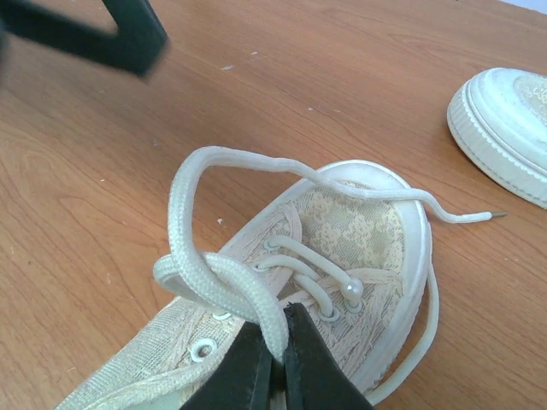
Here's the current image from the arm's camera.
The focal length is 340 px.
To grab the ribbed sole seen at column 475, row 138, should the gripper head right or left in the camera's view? Right
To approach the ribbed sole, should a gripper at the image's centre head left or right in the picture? Right
